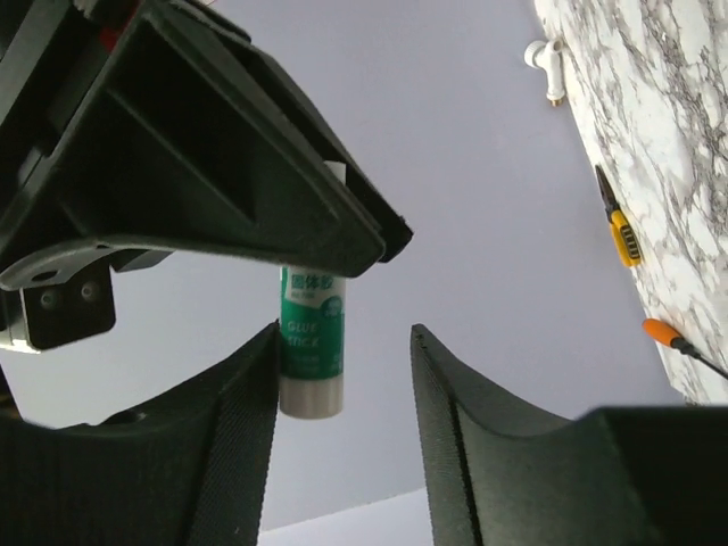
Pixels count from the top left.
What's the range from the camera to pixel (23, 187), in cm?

12.5

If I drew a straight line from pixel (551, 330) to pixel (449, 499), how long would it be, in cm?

74.1

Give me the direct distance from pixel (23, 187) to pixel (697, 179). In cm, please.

53.8

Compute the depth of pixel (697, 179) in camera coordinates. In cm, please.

44.2

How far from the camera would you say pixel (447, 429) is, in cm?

8.6

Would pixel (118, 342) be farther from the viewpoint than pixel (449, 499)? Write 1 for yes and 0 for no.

1

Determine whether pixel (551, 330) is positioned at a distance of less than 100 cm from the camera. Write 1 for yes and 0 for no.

1

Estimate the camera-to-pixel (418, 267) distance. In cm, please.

78.9

